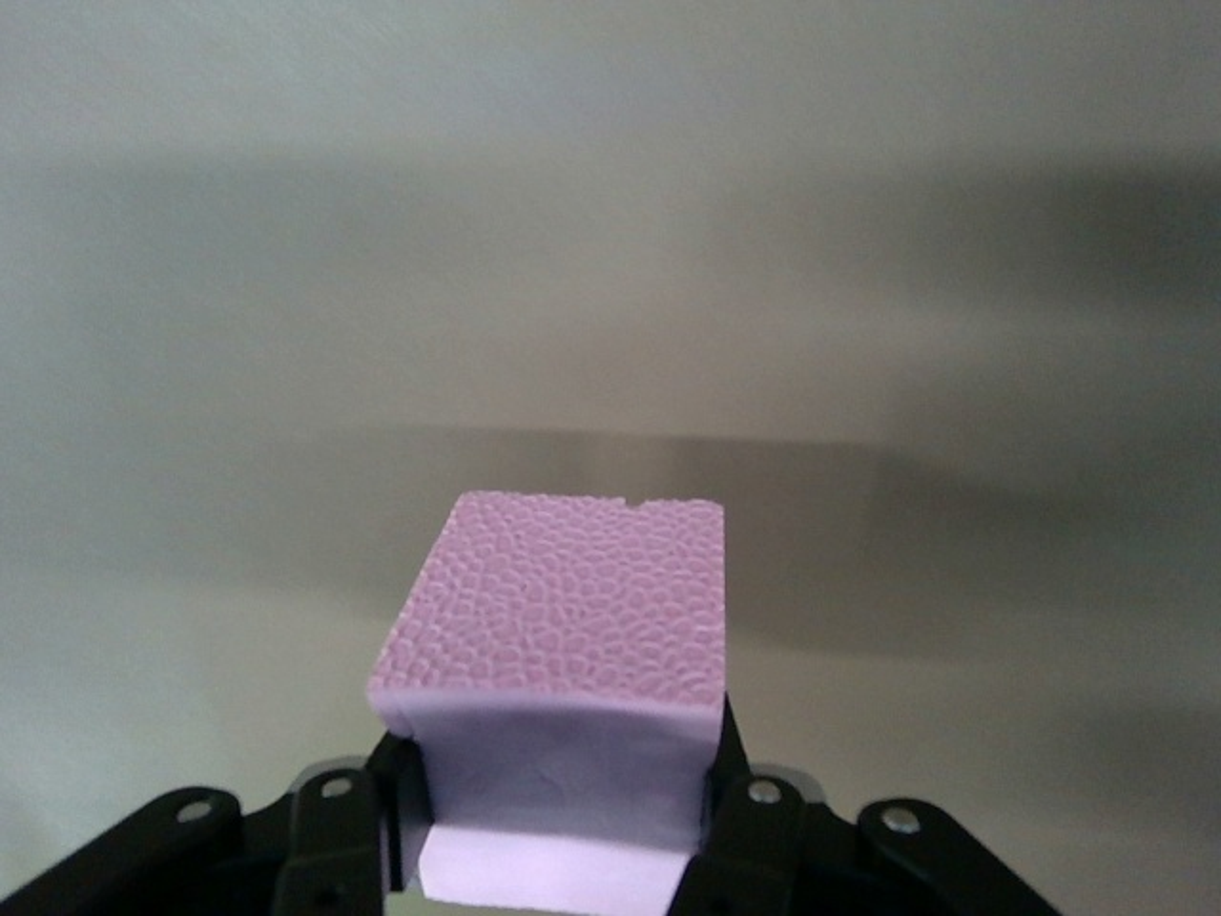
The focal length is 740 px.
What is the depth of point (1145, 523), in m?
0.223
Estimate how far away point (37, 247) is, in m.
0.227
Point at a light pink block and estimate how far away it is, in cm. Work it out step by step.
Location: (554, 657)
Endpoints: (368, 695), (719, 711)
Span in the image = sqrt((719 - 368)^2 + (711 - 695)^2) = 351 px
Real span: about 5.7 cm
Depth = focal length * real span / span in the image = 740 * 5.7 / 351 = 12.0 cm
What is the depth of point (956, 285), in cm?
19.9
